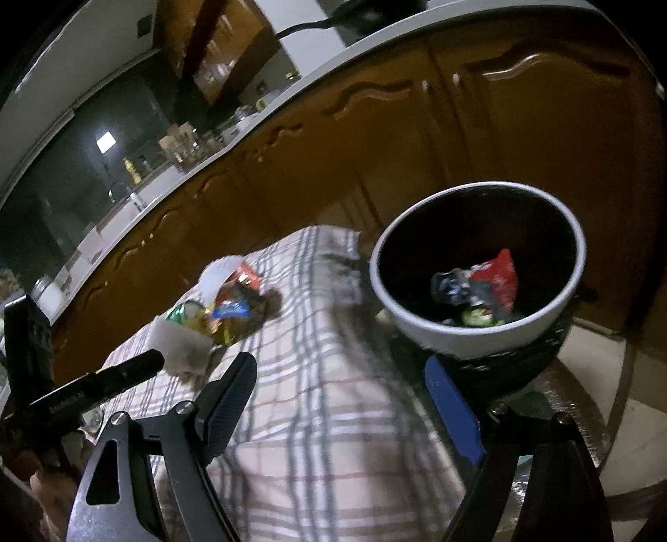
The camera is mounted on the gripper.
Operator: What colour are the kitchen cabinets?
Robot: Brown
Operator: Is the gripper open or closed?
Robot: Open
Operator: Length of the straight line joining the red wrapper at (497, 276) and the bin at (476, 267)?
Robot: 43 millimetres
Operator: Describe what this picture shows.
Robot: In a kitchen with wooden cabinets, an open gripper faces a surface covered with a checked cloth holding a pile of crumpled wrappers, next to a lined bin with some rubbish inside.
